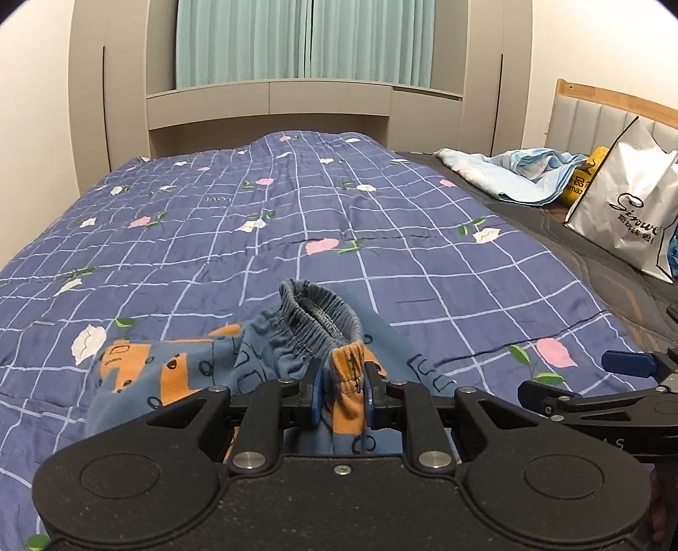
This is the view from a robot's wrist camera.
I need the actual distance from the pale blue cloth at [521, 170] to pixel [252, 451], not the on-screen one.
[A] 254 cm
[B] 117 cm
B

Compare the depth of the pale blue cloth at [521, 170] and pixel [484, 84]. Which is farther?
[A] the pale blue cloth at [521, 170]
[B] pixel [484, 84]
B

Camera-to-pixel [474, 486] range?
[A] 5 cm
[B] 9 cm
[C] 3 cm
A

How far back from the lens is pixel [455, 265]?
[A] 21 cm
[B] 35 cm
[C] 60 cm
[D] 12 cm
B

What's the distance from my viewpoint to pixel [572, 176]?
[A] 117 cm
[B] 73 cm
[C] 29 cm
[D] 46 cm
B

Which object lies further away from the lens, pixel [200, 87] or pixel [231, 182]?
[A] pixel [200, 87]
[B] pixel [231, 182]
A

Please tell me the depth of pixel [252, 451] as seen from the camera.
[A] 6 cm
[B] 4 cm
A

